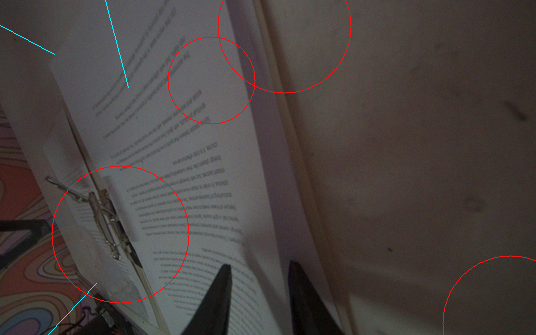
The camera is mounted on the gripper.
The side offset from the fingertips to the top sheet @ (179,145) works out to 0.049 metres to the left.
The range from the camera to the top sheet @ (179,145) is 0.119 metres.
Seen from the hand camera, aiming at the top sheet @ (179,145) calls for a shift up.
